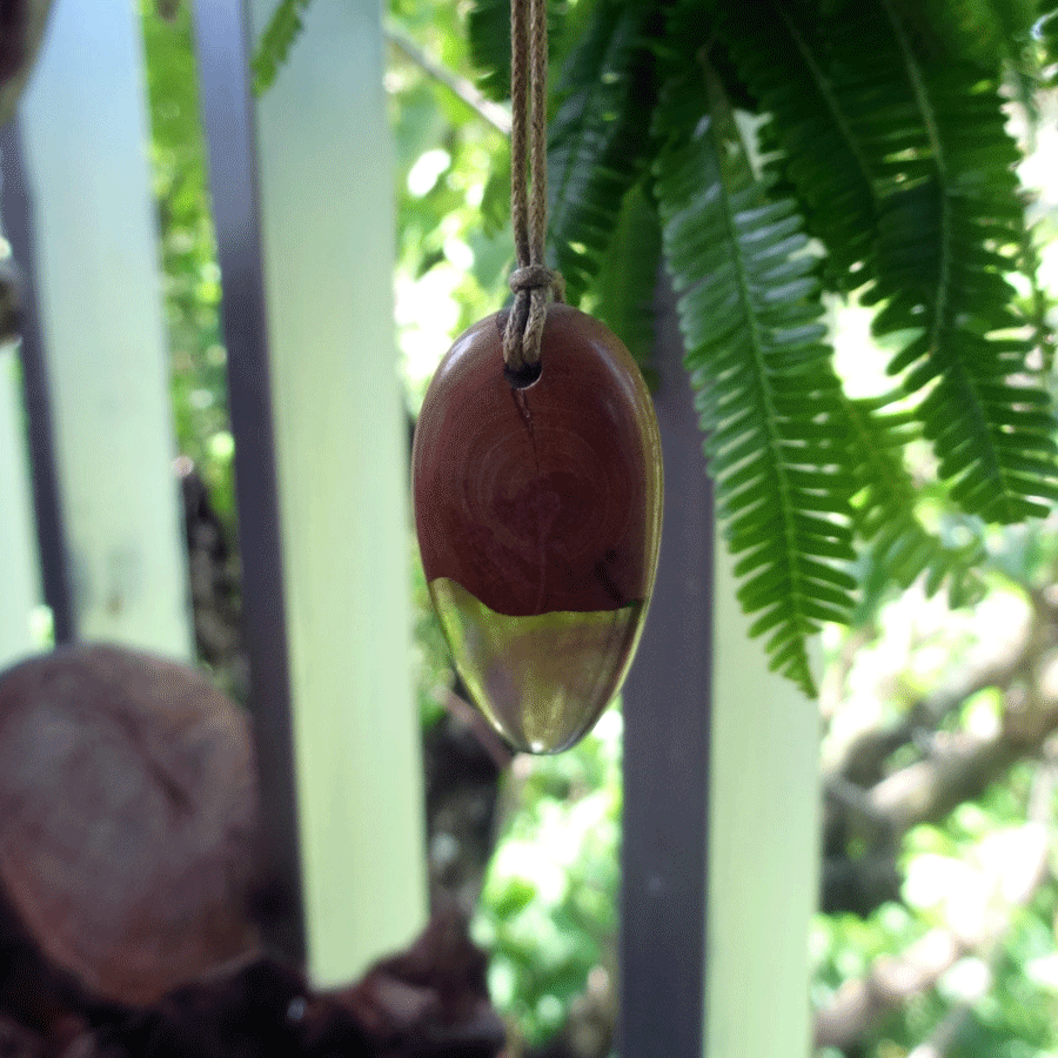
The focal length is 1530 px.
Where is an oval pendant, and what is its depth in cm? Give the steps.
Pixel: (540, 523)
Endpoints: (540, 752), (550, 308)
Size in pixels = √((550 - 540)² + (752 - 308)²) = 444 px
True size ≈ 5.3 cm
Distance from the camera = focal length × true size / size in pixels = 1530 × 5.3 / 444 = 18.3 cm
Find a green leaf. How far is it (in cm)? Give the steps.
Pixel: (757, 377)
Endpoints: (687, 86), (814, 688)
Size in pixels = √((814 - 687)² + (688 - 86)²) = 615 px
True size ≈ 8.5 cm
Distance from the camera = focal length × true size / size in pixels = 1530 × 8.5 / 615 = 21.1 cm
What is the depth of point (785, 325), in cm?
21.0
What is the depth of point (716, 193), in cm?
21.3
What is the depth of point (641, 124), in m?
0.225
